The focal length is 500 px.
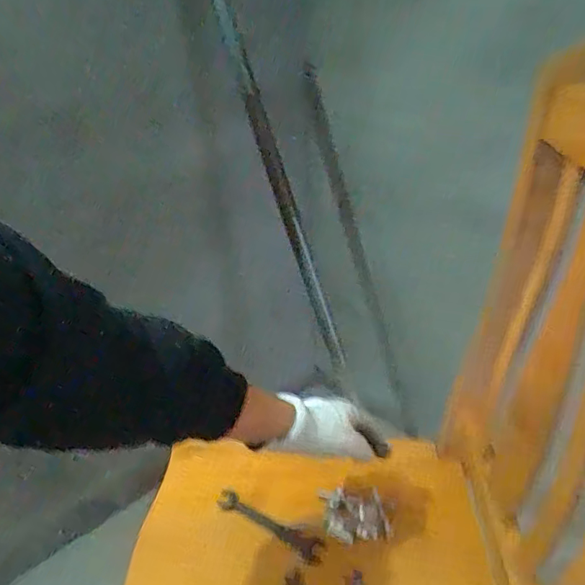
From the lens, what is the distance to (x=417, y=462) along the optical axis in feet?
2.092

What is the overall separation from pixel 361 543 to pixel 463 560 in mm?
107

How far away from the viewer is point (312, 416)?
47.7cm

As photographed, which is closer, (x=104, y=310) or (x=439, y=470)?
(x=104, y=310)

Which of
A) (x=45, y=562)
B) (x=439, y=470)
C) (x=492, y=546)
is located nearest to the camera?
(x=492, y=546)

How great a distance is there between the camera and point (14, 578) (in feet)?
3.053

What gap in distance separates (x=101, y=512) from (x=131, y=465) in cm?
10.3

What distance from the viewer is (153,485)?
3.299 feet

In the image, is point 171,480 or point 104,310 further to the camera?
point 171,480

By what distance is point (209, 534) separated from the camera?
0.571 meters

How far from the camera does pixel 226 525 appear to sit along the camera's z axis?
1.903 ft

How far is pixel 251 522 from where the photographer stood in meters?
0.585

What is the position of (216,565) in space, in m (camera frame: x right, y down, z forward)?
(-0.081, 0.293, 0.539)

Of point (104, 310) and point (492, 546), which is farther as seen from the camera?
point (492, 546)

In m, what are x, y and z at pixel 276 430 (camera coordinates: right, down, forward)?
(-0.015, 0.130, 0.473)

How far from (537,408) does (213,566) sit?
388mm

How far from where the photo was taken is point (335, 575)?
529mm

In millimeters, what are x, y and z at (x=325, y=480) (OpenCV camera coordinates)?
(41, 237, 635)

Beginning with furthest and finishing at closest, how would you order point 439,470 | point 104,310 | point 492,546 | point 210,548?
point 439,470
point 210,548
point 492,546
point 104,310

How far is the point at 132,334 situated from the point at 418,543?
0.406 meters

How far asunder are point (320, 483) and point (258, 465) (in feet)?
0.281

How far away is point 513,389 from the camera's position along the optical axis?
1.789 feet

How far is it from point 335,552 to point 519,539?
19.2 centimetres
